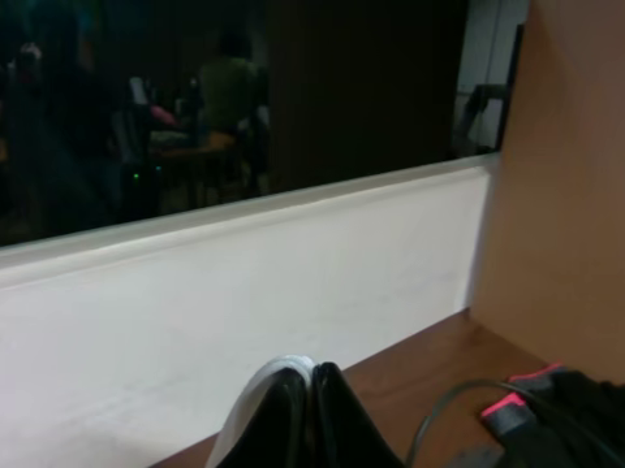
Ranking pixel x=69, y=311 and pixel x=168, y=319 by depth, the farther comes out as pixel x=168, y=319.
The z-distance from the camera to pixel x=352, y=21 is 72.2 cm.
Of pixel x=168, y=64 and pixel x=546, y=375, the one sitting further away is pixel x=546, y=375.
